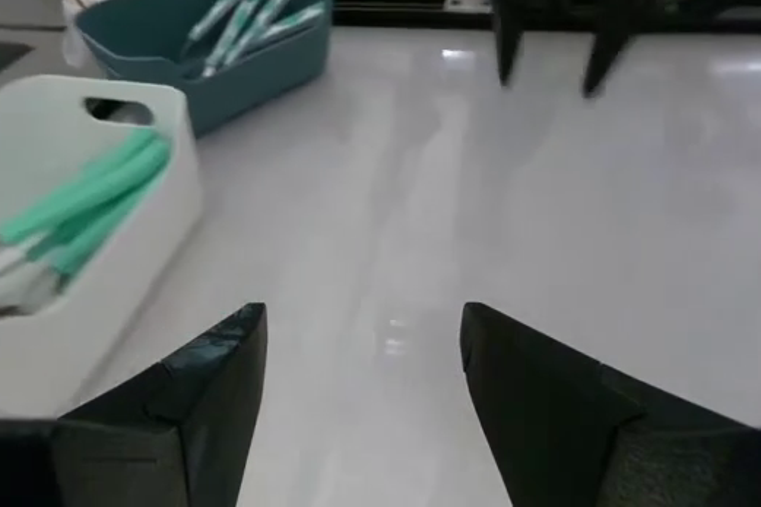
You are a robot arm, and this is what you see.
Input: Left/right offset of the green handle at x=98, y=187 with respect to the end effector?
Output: left 0.144 m
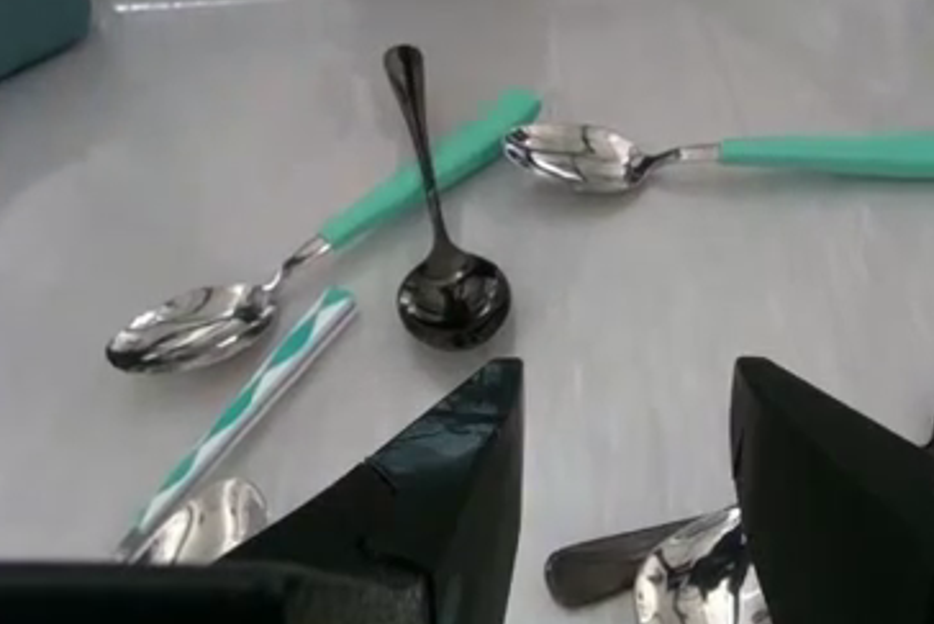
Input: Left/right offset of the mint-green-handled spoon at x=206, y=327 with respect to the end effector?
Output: left 0.124 m
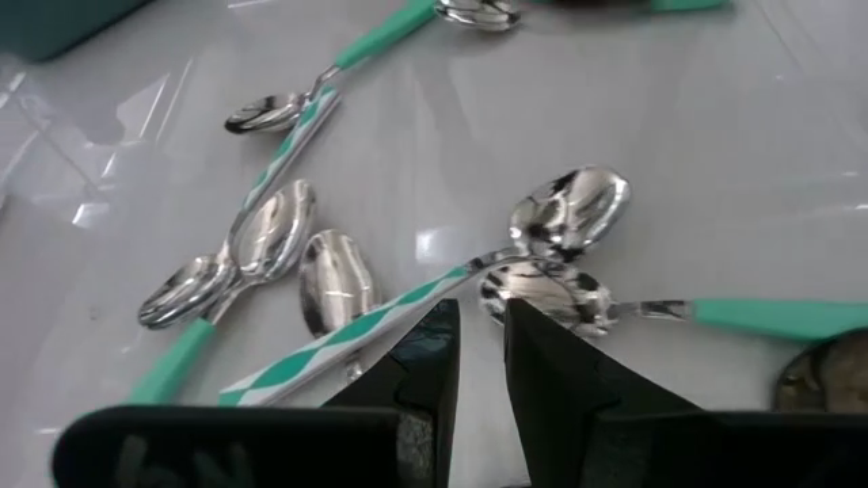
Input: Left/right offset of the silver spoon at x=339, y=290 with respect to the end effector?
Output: left 0.054 m
